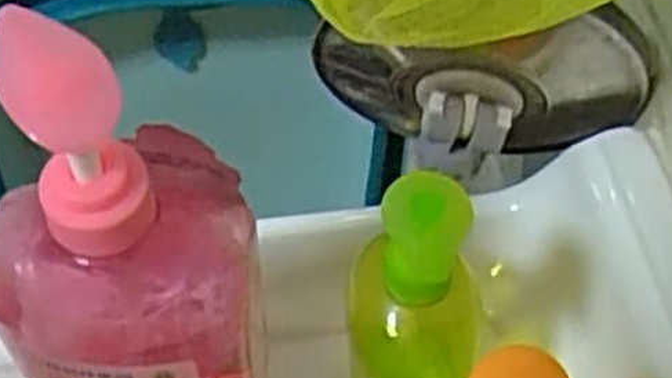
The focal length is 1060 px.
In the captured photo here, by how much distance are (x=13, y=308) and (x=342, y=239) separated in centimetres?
20.7

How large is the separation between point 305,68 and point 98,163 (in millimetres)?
618

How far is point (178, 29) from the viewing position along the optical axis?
88.8 centimetres

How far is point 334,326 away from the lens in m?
0.550

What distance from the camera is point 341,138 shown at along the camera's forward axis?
1.003 meters

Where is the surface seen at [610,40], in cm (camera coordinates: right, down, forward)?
(12.1, -6.5, 48.4)

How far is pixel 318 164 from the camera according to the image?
1028 millimetres

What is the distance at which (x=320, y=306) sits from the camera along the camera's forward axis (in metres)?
0.550

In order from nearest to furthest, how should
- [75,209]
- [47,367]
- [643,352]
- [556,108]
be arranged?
1. [75,209]
2. [47,367]
3. [643,352]
4. [556,108]

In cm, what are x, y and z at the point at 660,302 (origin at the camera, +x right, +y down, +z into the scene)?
(14.4, 5.1, 48.6)

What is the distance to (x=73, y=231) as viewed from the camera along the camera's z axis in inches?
13.04

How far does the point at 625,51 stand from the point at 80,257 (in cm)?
27.3

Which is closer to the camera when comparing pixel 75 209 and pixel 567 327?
pixel 75 209

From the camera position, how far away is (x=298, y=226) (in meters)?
0.548

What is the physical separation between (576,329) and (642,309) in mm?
33

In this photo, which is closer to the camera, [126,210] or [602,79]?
[126,210]

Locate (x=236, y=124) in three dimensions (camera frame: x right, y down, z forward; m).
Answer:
(-0.093, -0.060, 0.990)

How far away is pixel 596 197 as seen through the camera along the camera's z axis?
1.746 feet

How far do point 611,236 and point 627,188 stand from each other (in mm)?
24

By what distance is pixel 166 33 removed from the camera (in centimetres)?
89.1

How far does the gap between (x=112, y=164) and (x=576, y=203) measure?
0.925ft

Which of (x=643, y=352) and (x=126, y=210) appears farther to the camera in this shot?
(x=643, y=352)

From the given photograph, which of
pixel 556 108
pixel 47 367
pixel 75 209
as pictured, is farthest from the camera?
pixel 556 108
